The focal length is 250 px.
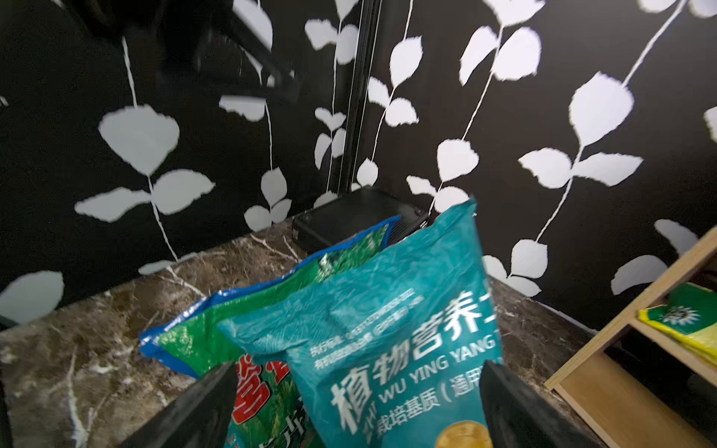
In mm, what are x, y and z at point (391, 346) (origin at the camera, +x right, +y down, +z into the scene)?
(22, 67, 155)

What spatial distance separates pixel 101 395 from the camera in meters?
0.294

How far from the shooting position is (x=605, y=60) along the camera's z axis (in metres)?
0.401

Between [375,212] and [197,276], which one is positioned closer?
[197,276]

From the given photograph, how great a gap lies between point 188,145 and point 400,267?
17.58 inches

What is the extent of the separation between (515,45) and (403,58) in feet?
0.763

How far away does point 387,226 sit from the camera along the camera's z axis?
22.7 centimetres

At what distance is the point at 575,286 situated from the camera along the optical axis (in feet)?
1.708

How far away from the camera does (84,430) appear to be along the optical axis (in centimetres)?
26.8

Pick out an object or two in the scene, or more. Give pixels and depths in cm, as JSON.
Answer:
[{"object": "teal bag", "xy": [395, 330], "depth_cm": 15.5}]

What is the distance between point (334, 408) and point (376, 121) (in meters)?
0.678

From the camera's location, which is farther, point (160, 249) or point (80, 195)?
point (160, 249)

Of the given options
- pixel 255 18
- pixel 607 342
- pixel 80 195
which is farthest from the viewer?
pixel 255 18

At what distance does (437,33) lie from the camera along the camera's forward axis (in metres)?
0.536

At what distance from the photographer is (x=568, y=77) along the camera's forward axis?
1.424 ft

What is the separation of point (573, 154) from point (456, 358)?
0.483 m

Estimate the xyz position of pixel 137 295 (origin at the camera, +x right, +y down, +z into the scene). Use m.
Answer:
(-0.343, 0.094, 0.394)

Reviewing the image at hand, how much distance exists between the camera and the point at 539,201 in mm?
516
